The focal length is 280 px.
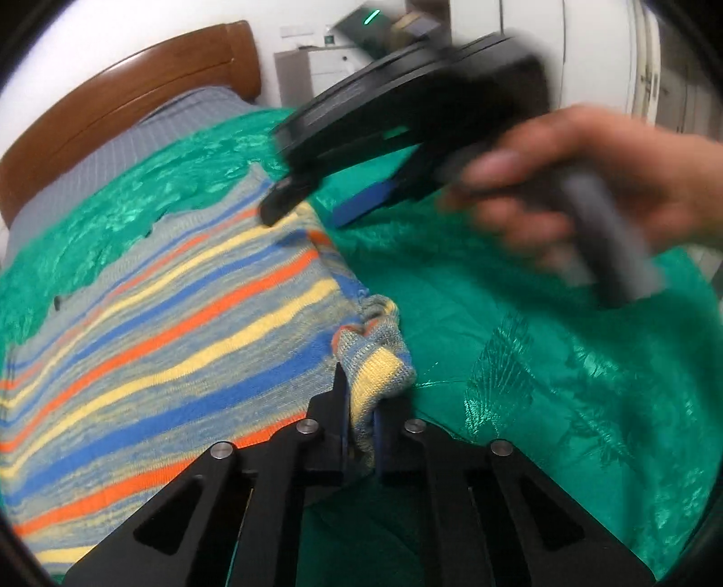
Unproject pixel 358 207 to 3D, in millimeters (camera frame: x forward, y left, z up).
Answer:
(204, -1, 70)

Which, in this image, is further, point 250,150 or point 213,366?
point 250,150

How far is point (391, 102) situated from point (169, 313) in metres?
0.172

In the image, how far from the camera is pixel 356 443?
9.5cm

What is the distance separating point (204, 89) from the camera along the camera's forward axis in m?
0.979

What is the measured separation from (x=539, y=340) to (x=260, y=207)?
0.179 metres

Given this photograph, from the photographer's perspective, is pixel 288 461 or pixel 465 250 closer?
pixel 288 461

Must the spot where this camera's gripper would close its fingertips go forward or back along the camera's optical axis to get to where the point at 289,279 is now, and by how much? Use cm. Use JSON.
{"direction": "forward", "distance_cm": 3.4}

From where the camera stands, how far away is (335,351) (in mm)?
126

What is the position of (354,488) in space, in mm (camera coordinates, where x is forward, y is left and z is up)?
(91, 1, -73)

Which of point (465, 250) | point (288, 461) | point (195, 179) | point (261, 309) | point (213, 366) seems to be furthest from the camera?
point (195, 179)

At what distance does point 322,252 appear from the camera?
6.99 inches

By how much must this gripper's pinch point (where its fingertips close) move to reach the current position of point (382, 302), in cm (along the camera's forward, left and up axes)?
(1.9, -1.3, 3.4)

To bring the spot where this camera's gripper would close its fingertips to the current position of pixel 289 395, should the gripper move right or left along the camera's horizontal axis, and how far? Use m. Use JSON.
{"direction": "left", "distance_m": 0.030}

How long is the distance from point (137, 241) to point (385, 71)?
11.42 inches

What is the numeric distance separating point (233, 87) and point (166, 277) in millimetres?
1617

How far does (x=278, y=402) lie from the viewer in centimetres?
11.2

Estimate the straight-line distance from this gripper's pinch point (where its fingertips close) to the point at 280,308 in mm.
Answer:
55

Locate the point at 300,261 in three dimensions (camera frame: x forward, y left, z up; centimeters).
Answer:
(17.3, 3.6, 2.4)

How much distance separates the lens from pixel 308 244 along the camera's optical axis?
0.594 ft

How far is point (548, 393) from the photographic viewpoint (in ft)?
0.349

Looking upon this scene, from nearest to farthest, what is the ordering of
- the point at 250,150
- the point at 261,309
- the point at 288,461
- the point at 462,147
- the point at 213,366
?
the point at 288,461, the point at 462,147, the point at 213,366, the point at 261,309, the point at 250,150

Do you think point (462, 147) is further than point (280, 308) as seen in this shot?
No

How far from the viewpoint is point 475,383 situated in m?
0.116

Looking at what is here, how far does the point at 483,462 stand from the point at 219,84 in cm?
178.7

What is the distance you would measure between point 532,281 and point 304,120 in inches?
6.36

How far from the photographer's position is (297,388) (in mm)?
116
